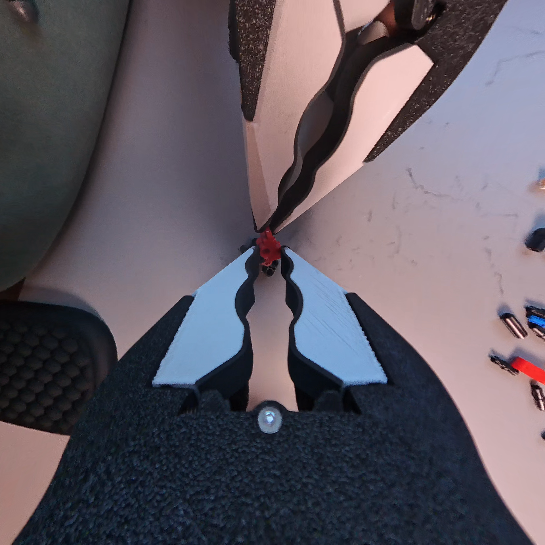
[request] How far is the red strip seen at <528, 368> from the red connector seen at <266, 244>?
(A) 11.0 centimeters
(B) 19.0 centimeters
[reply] B
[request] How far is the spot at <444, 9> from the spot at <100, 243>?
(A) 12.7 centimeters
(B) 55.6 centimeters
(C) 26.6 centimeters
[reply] C
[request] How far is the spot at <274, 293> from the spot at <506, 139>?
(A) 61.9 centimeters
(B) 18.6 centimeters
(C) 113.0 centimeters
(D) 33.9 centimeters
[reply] B
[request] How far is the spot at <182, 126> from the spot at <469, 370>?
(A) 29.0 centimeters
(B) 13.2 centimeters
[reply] A
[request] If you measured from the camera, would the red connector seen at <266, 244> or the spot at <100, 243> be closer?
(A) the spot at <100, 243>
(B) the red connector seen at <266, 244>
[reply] B
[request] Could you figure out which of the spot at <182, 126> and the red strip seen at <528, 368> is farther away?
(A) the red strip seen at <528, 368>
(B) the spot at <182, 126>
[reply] B
